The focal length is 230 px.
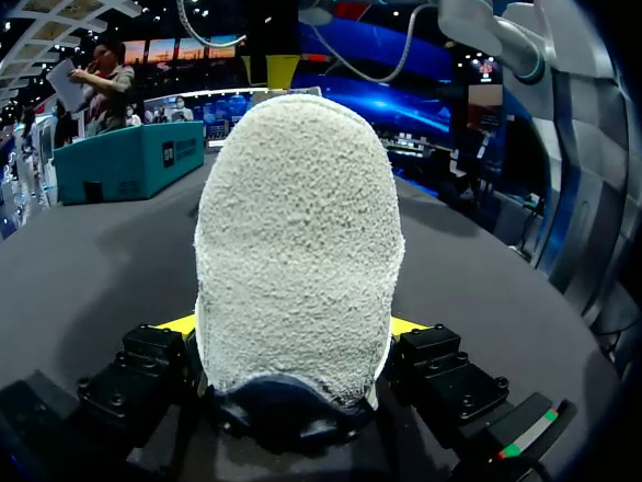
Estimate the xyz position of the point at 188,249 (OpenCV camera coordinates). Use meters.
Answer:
(-0.137, 0.010, 0.215)

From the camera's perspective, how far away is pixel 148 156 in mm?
316

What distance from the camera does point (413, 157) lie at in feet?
8.252

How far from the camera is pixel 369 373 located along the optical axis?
65mm

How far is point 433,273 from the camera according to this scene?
0.718 ft

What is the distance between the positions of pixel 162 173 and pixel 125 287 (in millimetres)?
336

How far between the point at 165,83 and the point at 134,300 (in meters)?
5.633

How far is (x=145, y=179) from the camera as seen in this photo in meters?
0.320

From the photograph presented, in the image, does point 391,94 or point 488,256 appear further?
point 391,94

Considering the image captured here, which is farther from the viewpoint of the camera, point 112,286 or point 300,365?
point 112,286

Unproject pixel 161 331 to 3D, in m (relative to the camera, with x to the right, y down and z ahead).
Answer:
(-0.055, 0.033, 0.063)

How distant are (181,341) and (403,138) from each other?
9.330ft

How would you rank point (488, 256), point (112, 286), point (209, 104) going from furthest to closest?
point (209, 104) → point (488, 256) → point (112, 286)

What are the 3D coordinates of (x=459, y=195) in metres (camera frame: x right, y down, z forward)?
(2.234, -0.697, 3.190)

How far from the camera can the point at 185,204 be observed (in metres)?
0.328

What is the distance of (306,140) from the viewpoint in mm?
54

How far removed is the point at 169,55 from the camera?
2.927 meters

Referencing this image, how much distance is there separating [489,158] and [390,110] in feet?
4.058

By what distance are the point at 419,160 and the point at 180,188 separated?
276.6 centimetres

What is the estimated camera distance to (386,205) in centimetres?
6.2

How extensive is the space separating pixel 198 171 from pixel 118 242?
1.351 feet

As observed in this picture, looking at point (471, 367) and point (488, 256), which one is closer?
point (471, 367)

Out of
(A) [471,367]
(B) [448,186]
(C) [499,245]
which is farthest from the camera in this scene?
(B) [448,186]
